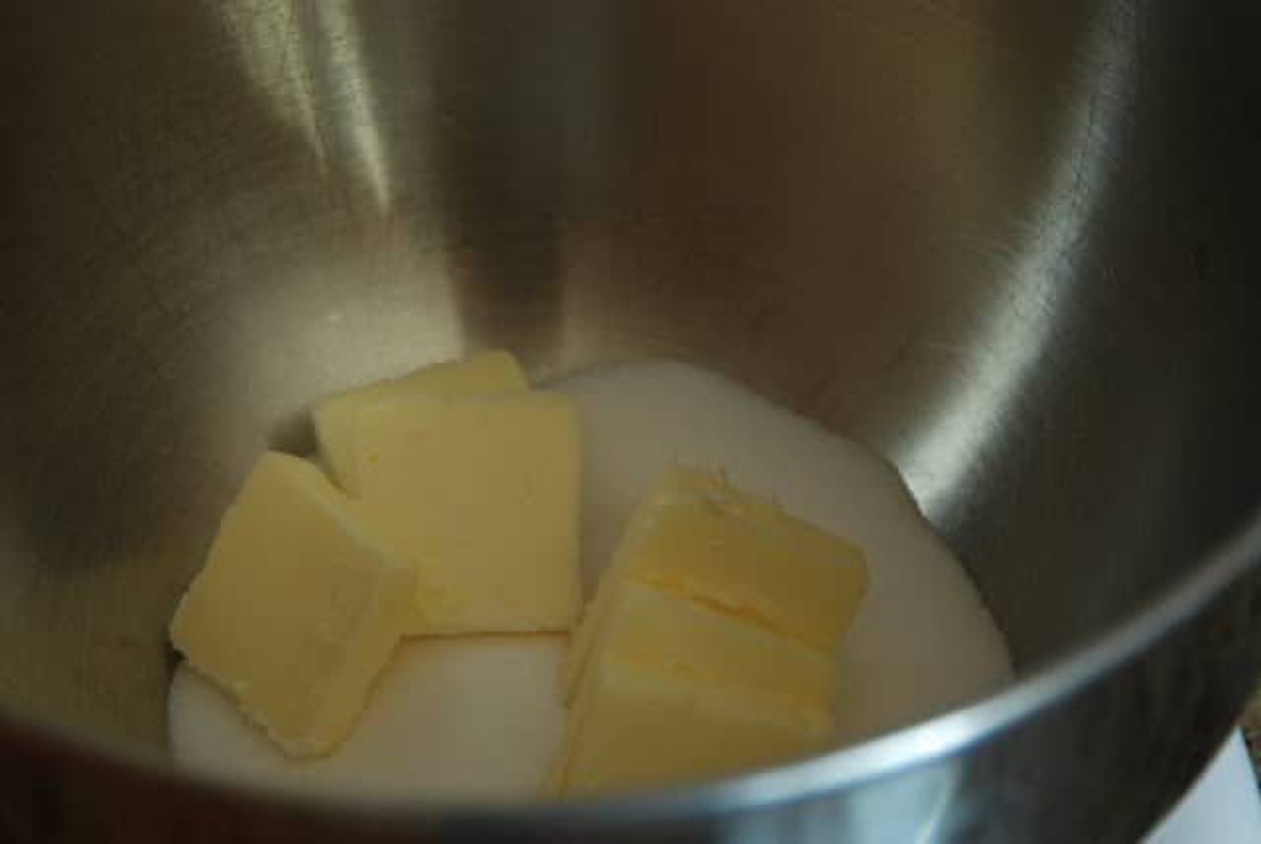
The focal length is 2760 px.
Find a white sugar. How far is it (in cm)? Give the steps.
Position in the image: (513, 677)
Endpoints: (176, 760), (921, 517)
Span in pixels = sqrt((921 - 176)^2 + (760 - 517)^2) = 784 px
Real span: about 11.7 cm
Distance from the camera = focal length * real span / span in pixels = 2760 * 11.7 / 784 = 41.2 cm
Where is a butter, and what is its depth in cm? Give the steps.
Position in the image: (731, 564)
Endpoints: (617, 549), (865, 580)
Span in pixels = sqrt((865 - 617)^2 + (580 - 549)^2) = 250 px
Real span: about 3.6 cm
Distance from the camera = focal length * real span / span in pixels = 2760 * 3.6 / 250 = 39.7 cm
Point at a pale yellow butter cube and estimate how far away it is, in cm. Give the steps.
Position in the image: (296, 608)
Endpoints: (292, 458), (300, 754)
Span in pixels = sqrt((300 - 292)^2 + (754 - 458)^2) = 296 px
Real span: about 4.3 cm
Distance from the camera = focal length * real span / span in pixels = 2760 * 4.3 / 296 = 40.1 cm
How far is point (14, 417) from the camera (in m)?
0.41
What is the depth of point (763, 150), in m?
0.44
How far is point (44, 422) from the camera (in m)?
0.41
